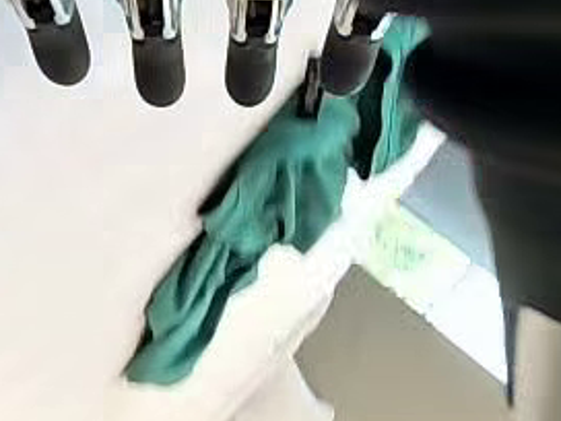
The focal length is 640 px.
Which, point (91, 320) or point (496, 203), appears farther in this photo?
point (91, 320)

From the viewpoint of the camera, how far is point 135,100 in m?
0.31

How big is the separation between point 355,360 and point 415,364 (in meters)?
0.14

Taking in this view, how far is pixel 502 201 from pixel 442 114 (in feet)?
0.04

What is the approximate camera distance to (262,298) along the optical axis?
2.726 feet

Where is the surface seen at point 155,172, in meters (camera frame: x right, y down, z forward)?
(-0.072, -0.022, 0.370)

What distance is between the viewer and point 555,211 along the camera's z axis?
0.07 meters

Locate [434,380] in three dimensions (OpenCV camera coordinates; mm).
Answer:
(336, 375, 1423)

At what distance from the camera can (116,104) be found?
296 mm

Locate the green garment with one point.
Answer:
(277,201)

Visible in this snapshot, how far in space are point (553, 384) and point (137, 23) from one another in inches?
5.05

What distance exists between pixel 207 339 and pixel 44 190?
332mm

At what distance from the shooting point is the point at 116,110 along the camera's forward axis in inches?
11.82

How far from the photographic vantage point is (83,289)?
40.6cm

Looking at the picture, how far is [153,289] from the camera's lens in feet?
1.64

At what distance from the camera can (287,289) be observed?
912 millimetres

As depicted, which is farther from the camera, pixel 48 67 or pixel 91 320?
pixel 91 320

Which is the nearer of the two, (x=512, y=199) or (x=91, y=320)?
(x=512, y=199)
